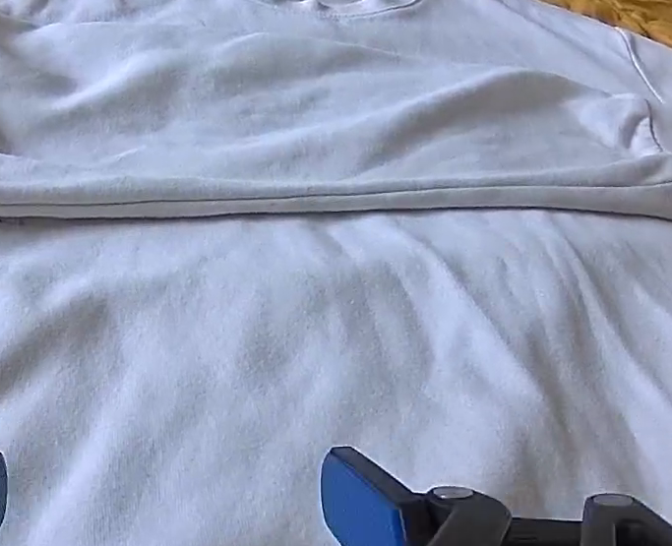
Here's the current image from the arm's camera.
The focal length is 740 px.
<question>Which of the two, the spot at pixel (648,485) or the spot at pixel (540,337), is further from the camera?</question>
<answer>The spot at pixel (540,337), by depth.</answer>
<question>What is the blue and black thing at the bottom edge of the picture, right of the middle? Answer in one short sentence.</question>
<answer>It is part of the gripper, a finger with a blue pad.</answer>
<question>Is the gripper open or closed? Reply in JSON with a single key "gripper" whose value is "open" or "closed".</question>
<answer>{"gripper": "open"}</answer>
<question>Please tell me the depth of the white sweatshirt near (209,317) as seen from the camera. Round it.</question>
<answer>24 cm from the camera.</answer>
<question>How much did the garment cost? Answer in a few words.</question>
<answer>Can't tell from the photo.</answer>
